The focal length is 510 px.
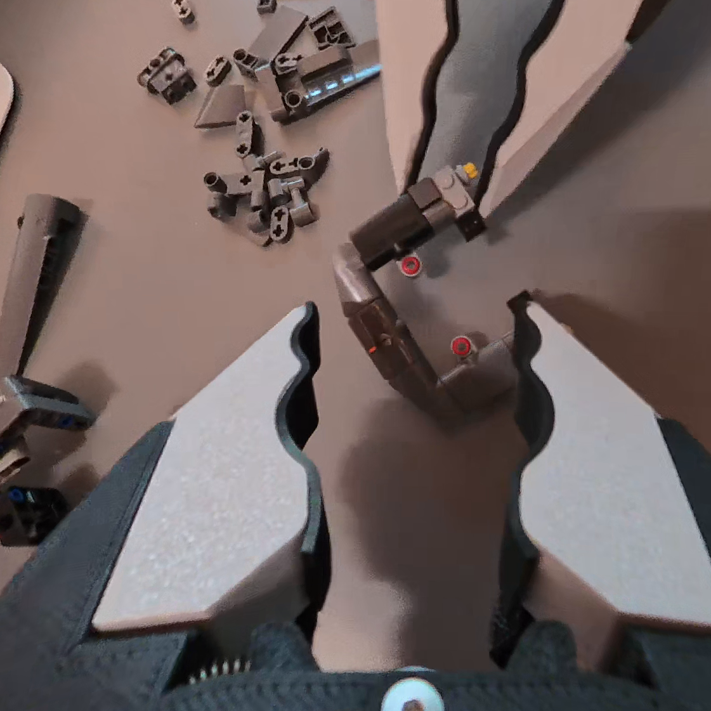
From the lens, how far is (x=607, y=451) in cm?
7.9

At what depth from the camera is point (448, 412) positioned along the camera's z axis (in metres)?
0.165

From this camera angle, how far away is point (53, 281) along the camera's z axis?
24.2cm

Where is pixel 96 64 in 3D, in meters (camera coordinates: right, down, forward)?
(-0.126, -0.145, 0.276)

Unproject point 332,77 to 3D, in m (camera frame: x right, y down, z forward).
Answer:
(-0.007, -0.123, 0.230)

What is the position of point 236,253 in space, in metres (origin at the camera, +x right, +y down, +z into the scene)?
(-0.046, -0.042, 0.221)

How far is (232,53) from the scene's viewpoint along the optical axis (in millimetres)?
254

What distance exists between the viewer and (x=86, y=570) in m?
0.071

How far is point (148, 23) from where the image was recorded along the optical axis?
0.275m

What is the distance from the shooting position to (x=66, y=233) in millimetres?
249

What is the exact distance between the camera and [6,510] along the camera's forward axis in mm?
184

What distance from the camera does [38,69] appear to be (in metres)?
0.286
